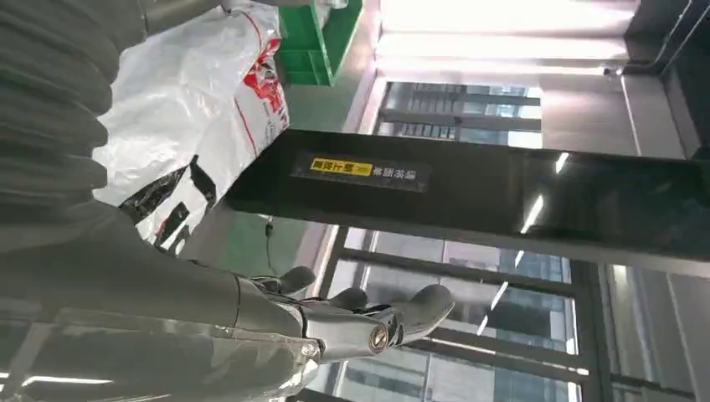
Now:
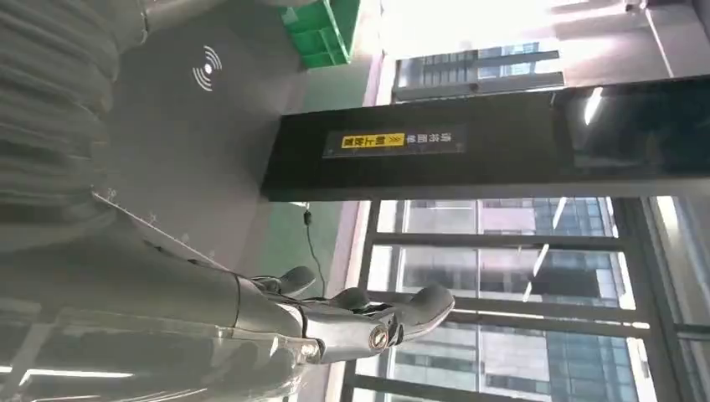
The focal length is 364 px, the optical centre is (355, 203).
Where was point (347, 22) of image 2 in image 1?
[339, 43]
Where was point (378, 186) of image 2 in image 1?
[340, 212]
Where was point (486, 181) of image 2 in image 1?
[442, 224]
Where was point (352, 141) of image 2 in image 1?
[322, 163]
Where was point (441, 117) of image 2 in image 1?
[410, 155]
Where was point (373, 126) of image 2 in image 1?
[345, 152]
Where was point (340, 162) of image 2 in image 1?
[306, 183]
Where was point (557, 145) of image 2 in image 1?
[511, 199]
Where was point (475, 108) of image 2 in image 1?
[442, 152]
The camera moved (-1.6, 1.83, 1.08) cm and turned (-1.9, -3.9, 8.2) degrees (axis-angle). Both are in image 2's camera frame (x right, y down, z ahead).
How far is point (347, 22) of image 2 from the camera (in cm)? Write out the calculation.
In image 1: (339, 43)
Lens distortion: small
Corrected for the turn = (339, 43) rotated by (1.9, 3.9, -8.2) degrees = (340, 31)
Disparity in y = 31 - 22 = 9 px, too small to triangulate
Depth ≈ 70.0 cm
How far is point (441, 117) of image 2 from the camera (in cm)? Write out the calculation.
In image 1: (410, 155)
Lens distortion: small
Corrected for the turn = (410, 155) rotated by (1.9, 3.9, -8.2) degrees = (427, 133)
Disparity in y = 133 - 117 = 16 px
Pixels from centre = 133 - 203 = -70 px
Depth = (focal length * move down - pixels from centre * move ahead) / disparity = (364 * 1.83 - (-70) * 1.08) / 16 = (666.12 - (-75.6)) / 16 = 741.72 / 16 = 46.4 cm
